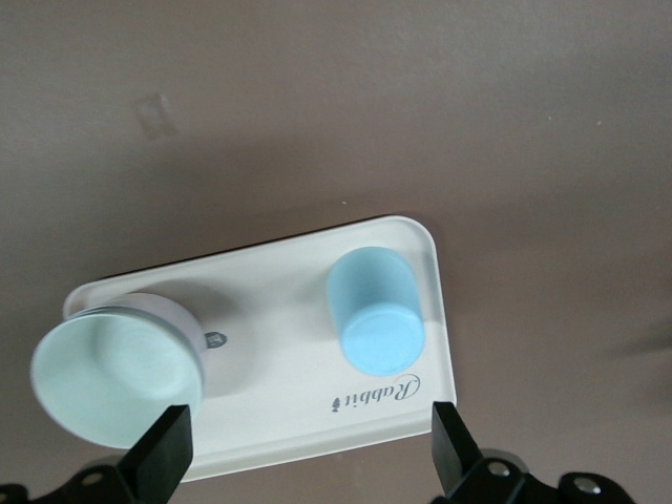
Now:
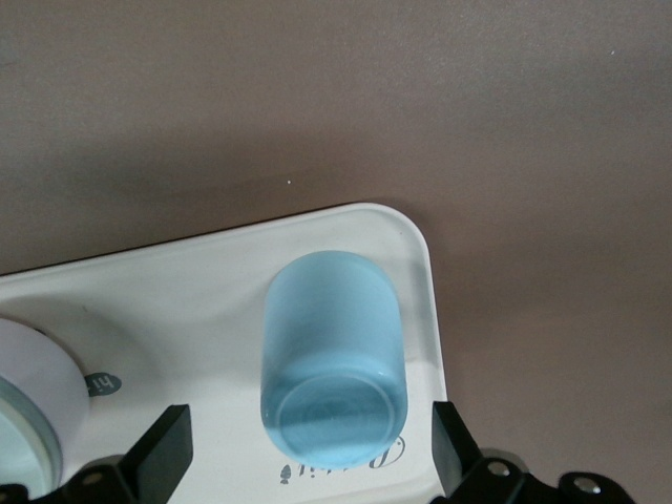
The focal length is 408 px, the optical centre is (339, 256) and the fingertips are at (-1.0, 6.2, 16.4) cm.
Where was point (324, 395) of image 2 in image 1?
[377, 327]
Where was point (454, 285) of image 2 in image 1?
[452, 268]
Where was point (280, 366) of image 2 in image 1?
[347, 315]
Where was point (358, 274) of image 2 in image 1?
[389, 260]
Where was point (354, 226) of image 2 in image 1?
[386, 230]
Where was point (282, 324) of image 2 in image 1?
[345, 292]
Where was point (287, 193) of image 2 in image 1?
[341, 210]
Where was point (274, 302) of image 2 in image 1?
[336, 280]
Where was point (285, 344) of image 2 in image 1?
[348, 303]
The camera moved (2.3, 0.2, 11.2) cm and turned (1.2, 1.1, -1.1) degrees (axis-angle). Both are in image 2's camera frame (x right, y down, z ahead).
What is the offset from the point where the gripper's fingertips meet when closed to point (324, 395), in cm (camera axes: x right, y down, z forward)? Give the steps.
Match in image 1: (377, 327)
Lens distortion: small
Corrected for the turn = (377, 327) rotated by (-1.2, -1.1, 1.1) degrees = (368, 336)
Disparity in y = 336 - 395 = -59 px
Pixels from centre = 336 - 256 = 80 px
Depth = (focal length * move down - pixels from centre * move ahead) / disparity = (408 * 0.2 - 80 * 11.2) / (-59) = (81.6 - 896) / (-59) = -814.4 / (-59) = 13.8 cm
Right of the camera = (x - centre x) * depth / focal length = (324 - 339) * 13.8 / 408 = -0.5 cm
Down from the camera = (y - centre y) * depth / focal length = (395 - 256) * 13.8 / 408 = 4.7 cm
From the fingertips = (right, down, depth) - fingertips = (-0.5, 4.7, 13.8) - (-1.0, 6.2, 16.4) = (0.5, -1.5, -2.6) cm
Between the fingers? maybe
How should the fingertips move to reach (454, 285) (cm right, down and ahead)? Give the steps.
Match in image 1: (452, 268)
Lens distortion: small, but the point shifts too little to triangulate reliably
Depth by eye ≈ 22.9 cm
Right of the camera = (x - centre x) * depth / focal length = (454 - 339) * 22.9 / 408 = 6.5 cm
Down from the camera = (y - centre y) * depth / focal length = (285 - 256) * 22.9 / 408 = 1.6 cm
From the fingertips = (right, down, depth) - fingertips = (6.5, 1.6, 22.9) - (-1.0, 6.2, 16.4) = (7.5, -4.6, 6.5) cm
Between the fingers? no
